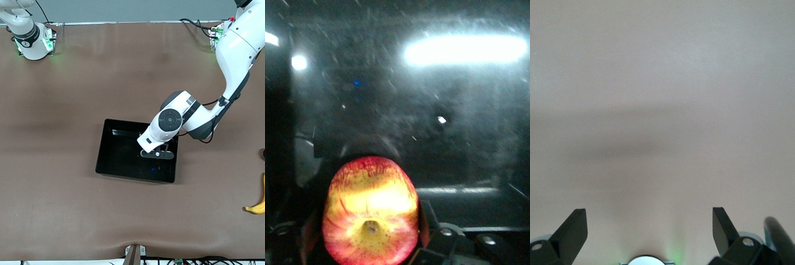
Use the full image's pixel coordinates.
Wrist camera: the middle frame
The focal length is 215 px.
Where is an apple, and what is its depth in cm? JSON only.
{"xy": [371, 212], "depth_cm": 12.7}
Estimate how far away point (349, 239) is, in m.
0.132
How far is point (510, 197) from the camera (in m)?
0.208
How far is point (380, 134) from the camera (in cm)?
18.0
